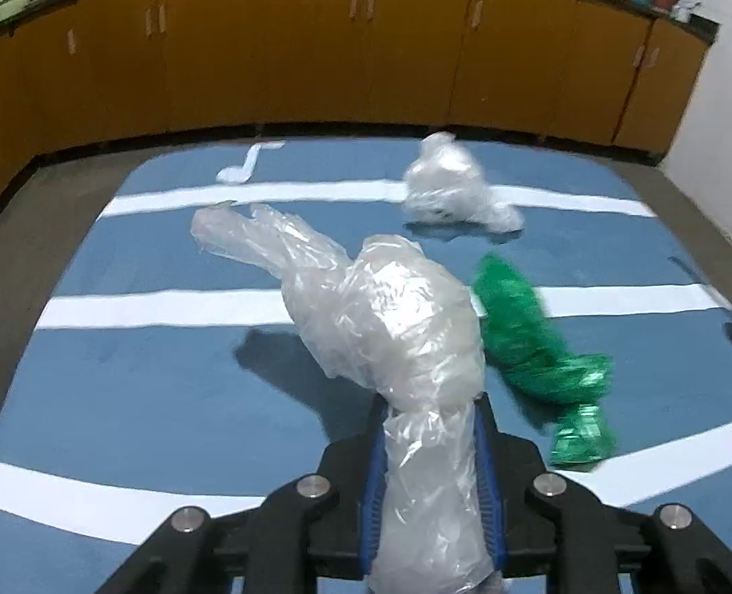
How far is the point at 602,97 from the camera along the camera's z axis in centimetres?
142.4

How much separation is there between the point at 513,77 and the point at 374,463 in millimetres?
1676

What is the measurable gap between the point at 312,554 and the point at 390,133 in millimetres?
1694

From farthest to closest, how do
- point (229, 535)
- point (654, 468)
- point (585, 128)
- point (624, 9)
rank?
1. point (585, 128)
2. point (624, 9)
3. point (654, 468)
4. point (229, 535)

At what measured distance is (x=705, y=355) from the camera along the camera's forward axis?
0.739 ft

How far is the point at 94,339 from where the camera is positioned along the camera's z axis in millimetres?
228

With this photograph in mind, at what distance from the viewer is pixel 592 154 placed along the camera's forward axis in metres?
1.647

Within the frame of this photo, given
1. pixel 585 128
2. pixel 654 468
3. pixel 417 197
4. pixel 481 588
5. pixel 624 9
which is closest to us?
pixel 481 588

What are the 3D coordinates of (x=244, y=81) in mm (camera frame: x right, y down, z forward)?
(-478, -795, 1368)

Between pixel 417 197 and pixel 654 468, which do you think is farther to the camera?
pixel 417 197

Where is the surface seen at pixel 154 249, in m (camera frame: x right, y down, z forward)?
(-0.164, -0.036, 0.292)

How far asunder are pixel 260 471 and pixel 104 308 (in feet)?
0.540

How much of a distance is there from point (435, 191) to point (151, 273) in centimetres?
21.5

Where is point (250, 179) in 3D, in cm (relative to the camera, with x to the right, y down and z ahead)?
(-10.7, -10.6, 36.2)

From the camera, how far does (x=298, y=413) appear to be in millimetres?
203

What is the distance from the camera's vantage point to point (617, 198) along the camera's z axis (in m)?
0.377

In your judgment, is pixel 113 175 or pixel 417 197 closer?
pixel 417 197

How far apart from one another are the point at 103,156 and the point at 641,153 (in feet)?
8.281

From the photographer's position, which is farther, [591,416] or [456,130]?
[456,130]

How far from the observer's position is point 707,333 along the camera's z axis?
0.240 meters

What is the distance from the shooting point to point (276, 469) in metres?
0.181

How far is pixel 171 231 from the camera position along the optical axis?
0.307 m

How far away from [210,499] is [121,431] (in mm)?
65
